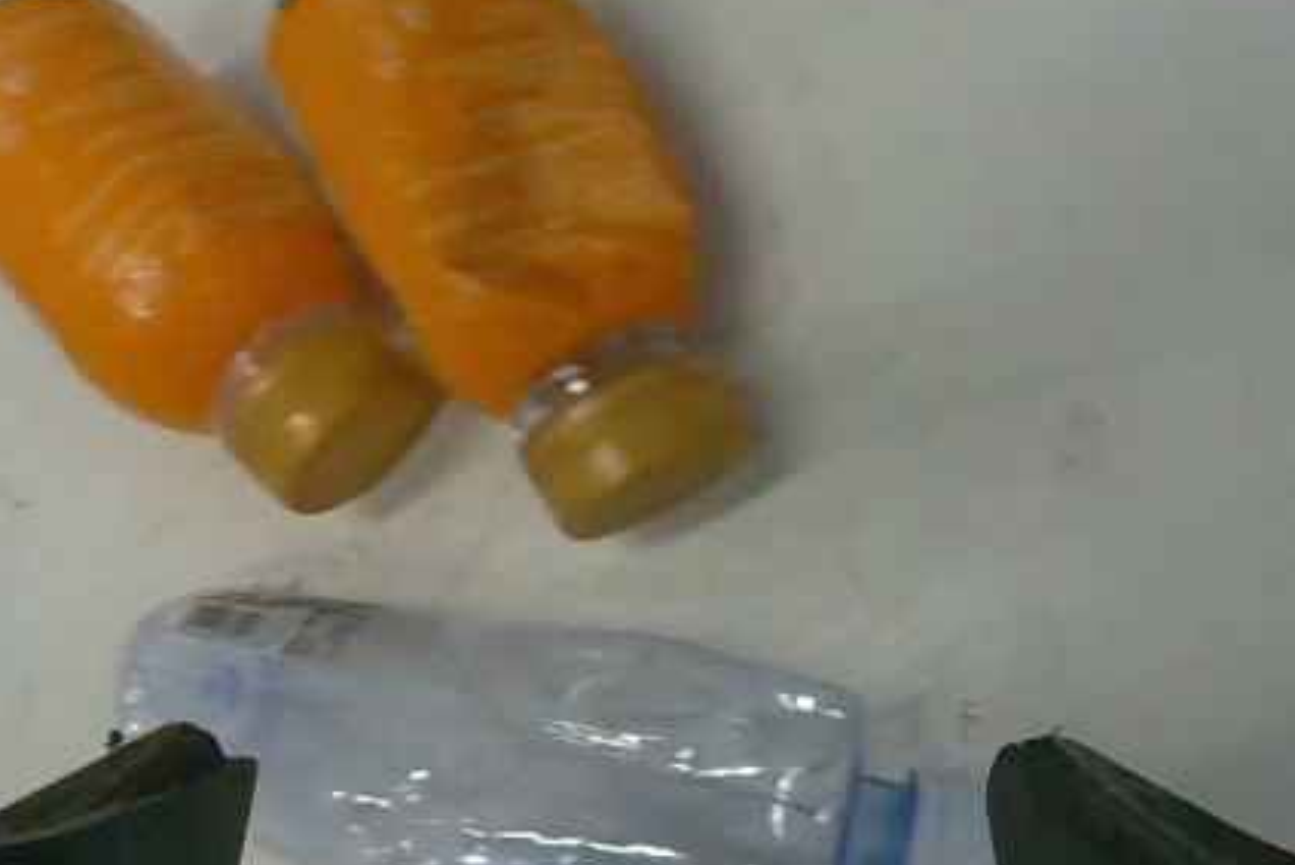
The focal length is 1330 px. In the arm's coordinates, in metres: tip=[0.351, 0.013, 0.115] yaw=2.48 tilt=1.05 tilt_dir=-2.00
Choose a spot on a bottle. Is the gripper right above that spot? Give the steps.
Bottle: at (493, 160)
Spot straight below the gripper: (800, 764)
Error right in the image ≈ -0.049 m
Error up in the image ≈ 0.107 m
Image right, in the arm's axes = (cos(yaw), sin(yaw)) = (cos(2.48), sin(2.48)) = (-0.789, 0.614)
Image up, in the arm's axes = (-sin(yaw), cos(yaw)) = (-0.614, -0.789)
Move = error right × image right + error up × image up = -0.049 × (-0.789, 0.614) + 0.107 × (-0.614, -0.789) = (-0.027, -0.115) m
Target = tip + move = (0.351, 0.013) + (-0.027, -0.115) = (0.324, -0.102) m
Length of the move = √((-0.027)² + (-0.115)²) = 0.118 m
Lined up (within 0.02 m)? 0.118 ≥ 0.02, so no
